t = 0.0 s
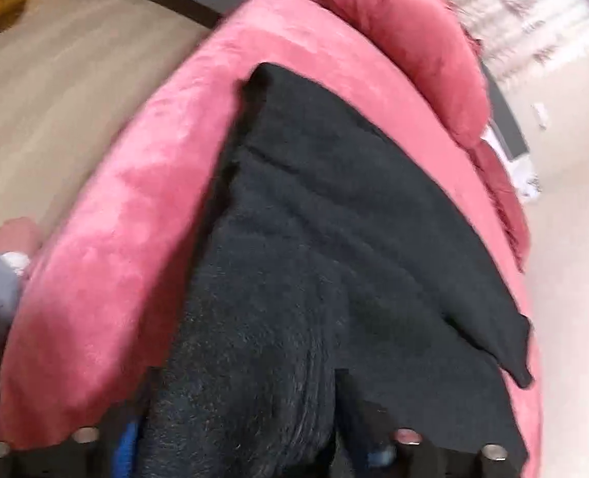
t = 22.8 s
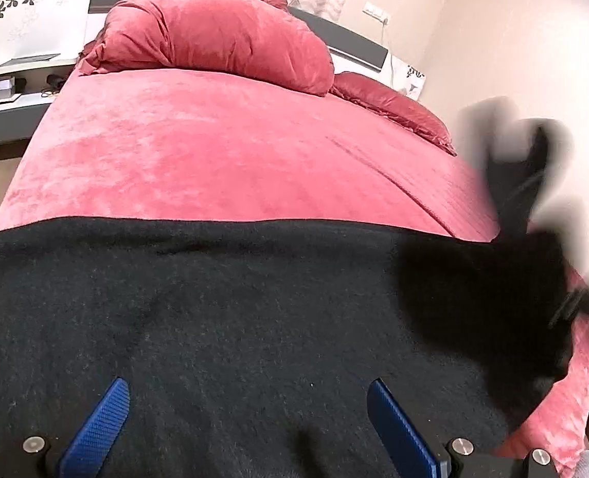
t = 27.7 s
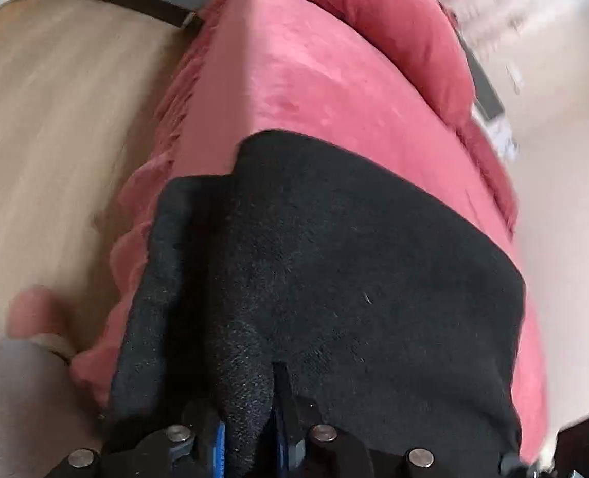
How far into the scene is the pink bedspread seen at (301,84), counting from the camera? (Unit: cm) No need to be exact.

approximately 33 centimetres

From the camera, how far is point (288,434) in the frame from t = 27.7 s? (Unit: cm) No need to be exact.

approximately 7 centimetres

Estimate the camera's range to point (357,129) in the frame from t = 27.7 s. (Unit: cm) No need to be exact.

approximately 36 centimetres

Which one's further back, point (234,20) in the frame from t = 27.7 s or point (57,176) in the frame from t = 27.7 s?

point (57,176) in the frame from t = 27.7 s

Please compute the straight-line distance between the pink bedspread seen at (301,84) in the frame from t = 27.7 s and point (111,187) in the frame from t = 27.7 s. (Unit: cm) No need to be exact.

approximately 50 centimetres

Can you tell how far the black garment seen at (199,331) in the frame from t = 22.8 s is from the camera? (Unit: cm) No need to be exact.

approximately 17 centimetres

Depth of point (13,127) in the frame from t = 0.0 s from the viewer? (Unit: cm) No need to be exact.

approximately 49 centimetres

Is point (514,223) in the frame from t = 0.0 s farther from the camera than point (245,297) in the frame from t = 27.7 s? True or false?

true

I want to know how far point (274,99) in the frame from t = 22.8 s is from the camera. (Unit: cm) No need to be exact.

approximately 79 centimetres

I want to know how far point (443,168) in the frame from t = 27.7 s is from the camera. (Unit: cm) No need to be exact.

approximately 62 centimetres

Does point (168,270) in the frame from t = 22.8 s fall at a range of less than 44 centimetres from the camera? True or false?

true

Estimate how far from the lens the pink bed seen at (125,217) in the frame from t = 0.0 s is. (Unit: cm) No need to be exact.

approximately 14 centimetres

